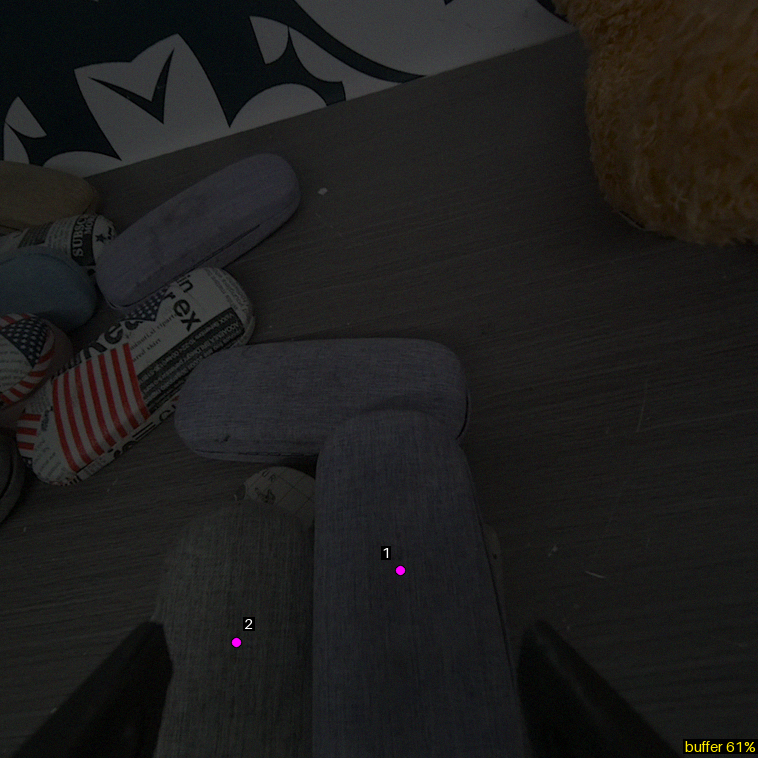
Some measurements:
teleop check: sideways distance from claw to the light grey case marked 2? left: 0.038m
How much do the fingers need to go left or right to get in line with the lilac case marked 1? right: 0.016m
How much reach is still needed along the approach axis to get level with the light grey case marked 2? 0.038m
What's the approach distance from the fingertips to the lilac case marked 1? 0.049m
